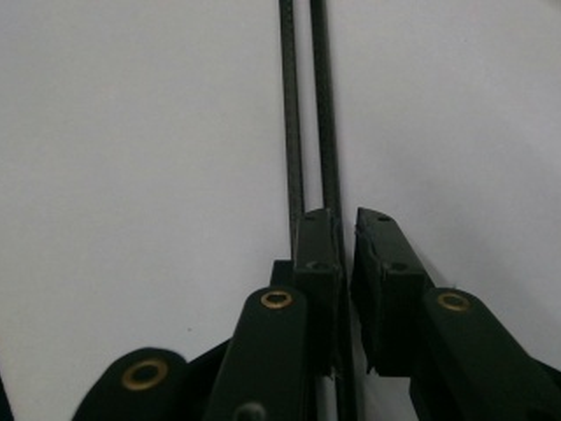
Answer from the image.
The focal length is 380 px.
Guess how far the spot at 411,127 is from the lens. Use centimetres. 12.7 centimetres.
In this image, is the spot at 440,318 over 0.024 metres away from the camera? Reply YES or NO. YES.
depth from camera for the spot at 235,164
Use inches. 5.2 inches.
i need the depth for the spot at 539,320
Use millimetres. 97 millimetres.
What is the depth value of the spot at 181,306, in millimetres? 114 millimetres.
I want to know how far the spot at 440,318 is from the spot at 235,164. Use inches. 3.5 inches.
